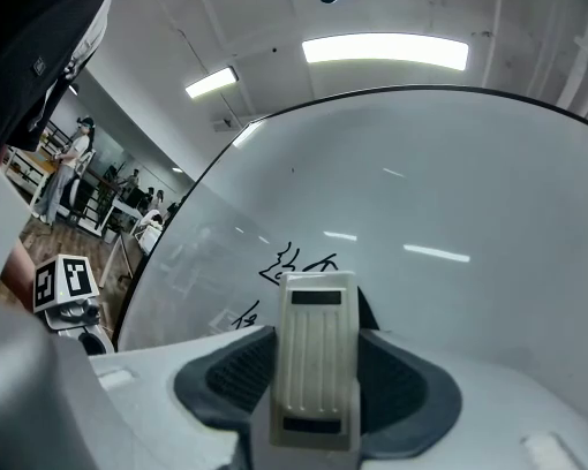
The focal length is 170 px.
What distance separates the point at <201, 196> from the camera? I'd say 43.9 centimeters.
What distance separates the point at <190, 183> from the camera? I'd say 412.0 centimeters.
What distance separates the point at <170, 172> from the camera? I'd say 392.3 centimeters.
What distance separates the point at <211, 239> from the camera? I'd say 29.0 centimeters.
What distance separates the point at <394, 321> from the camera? I'd say 10.3 centimeters.
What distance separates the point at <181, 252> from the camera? I'd say 33.7 centimeters.
